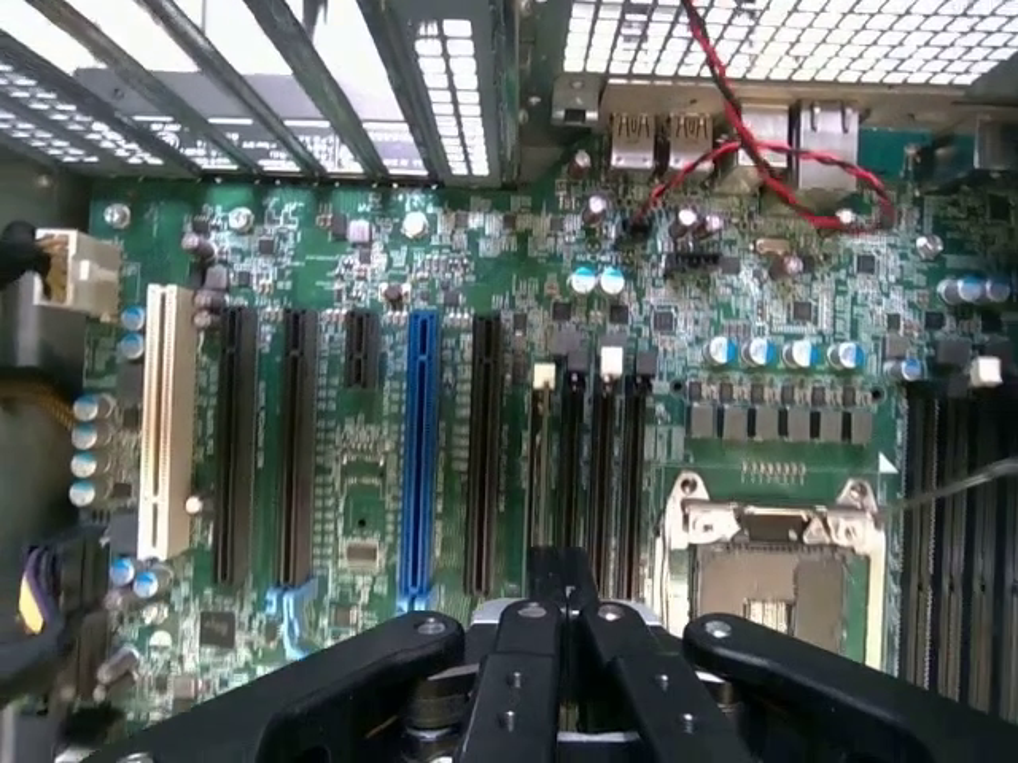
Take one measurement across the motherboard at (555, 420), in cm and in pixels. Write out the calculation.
Physical size ≈ 27.2 cm
Edges: (77, 455), (905, 395)
Size in pixels = √((905 - 77)² + (455 - 395)²) = 830 px
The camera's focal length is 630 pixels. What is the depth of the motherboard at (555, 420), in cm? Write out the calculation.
Depth = focal length · physical size / size in pixels = 630 · 27.2 / 830 = 20.6 cm
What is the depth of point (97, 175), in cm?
20.7
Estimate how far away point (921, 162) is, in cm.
20.4
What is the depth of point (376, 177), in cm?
20.3
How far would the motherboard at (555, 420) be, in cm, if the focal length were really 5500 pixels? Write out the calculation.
Depth = focal length · physical size / size in pixels = 5500 · 27.2 / 830 = 180.2 cm
